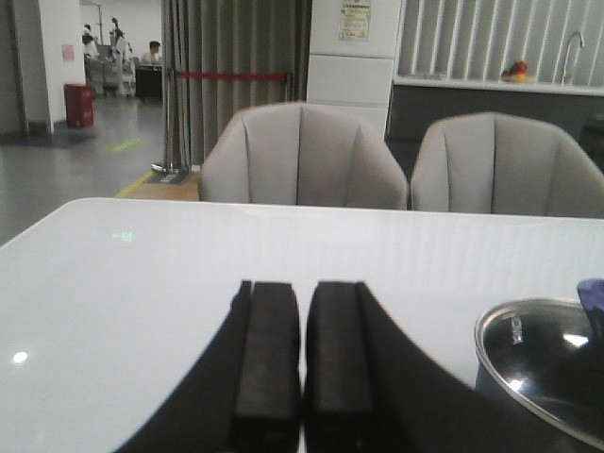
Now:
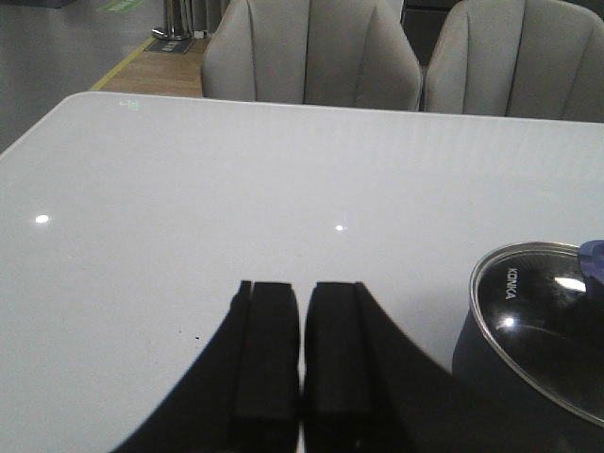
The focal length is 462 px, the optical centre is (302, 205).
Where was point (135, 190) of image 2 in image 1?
[130, 278]
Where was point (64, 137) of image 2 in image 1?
[63, 233]
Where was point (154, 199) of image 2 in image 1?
[148, 286]
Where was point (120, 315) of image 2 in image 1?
[106, 394]
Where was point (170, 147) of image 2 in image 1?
[167, 242]
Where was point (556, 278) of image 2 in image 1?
[558, 335]
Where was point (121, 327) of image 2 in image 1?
[106, 406]
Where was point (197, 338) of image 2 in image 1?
hidden
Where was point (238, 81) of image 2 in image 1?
[234, 191]
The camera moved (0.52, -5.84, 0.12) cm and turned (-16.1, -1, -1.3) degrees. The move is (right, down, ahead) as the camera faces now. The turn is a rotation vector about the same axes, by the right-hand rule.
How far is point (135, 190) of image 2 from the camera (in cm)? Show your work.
In image 1: (130, 278)
Lens distortion: small
With the camera's turn undone = (130, 278) rotated by (16.1, 1, 1.3) degrees = (140, 143)
Disparity in y = 143 − 190 = -47 px
Pixels from centre = 143 − 205 = -62 px
Depth = (focal length × move down − pixels from centre × move ahead) ÷ disparity = (462 × (-5.84) − (-62) × 0.12) ÷ (-47) = (-2698.08 − (-7.44)) ÷ (-47) = -2690.64 ÷ (-47) = 57.2 cm
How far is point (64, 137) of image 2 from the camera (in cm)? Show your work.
In image 1: (63, 233)
Lens distortion: small
With the camera's turn undone = (63, 233) rotated by (16.1, 1, 1.3) degrees = (68, 96)
Disparity in y = 96 − 137 = -41 px
Pixels from centre = 96 − 205 = -109 px
Depth = (focal length × move down − pixels from centre × move ahead) ÷ disparity = (462 × (-5.84) − (-109) × 0.12) ÷ (-41) = (-2698.08 − (-13.08)) ÷ (-41) = -2685 ÷ (-41) = 65.5 cm
